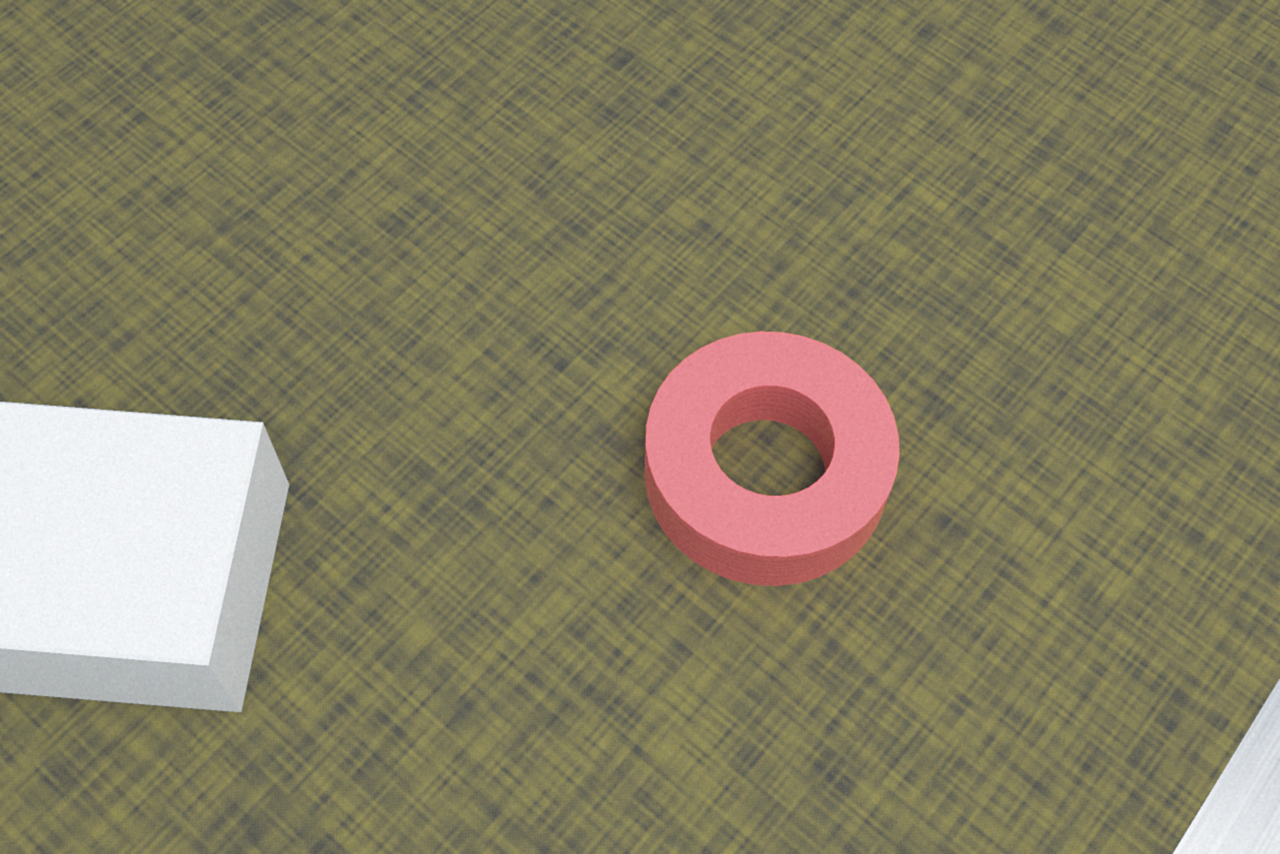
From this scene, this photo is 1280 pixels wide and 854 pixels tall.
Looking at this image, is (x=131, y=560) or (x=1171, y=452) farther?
(x=1171, y=452)

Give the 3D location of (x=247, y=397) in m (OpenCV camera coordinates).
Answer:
(-0.107, -0.008, 0.412)

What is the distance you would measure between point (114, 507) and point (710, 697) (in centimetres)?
15.0

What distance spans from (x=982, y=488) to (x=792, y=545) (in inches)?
2.46

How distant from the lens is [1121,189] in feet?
1.48

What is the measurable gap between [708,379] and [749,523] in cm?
4.2

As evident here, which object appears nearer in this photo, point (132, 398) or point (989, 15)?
point (132, 398)

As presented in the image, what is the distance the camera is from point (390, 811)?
360 millimetres

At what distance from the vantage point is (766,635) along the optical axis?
0.38 metres

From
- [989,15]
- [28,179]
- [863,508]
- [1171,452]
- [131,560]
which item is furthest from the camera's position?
[989,15]

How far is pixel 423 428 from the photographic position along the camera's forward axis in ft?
1.34

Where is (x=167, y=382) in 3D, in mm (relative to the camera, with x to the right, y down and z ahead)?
(-129, -12, 414)

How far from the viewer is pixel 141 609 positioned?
0.34 meters

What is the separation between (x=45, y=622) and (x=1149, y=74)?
0.35 m

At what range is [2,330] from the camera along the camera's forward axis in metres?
0.42

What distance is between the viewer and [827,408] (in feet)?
1.29

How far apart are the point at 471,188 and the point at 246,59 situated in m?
0.09

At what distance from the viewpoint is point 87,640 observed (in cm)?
34.1

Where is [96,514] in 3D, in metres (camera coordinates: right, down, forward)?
(-0.127, 0.021, 0.356)

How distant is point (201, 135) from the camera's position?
17.89 inches

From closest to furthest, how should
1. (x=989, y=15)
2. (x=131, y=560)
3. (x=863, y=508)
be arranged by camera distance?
(x=131, y=560), (x=863, y=508), (x=989, y=15)

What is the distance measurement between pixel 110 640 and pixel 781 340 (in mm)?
182
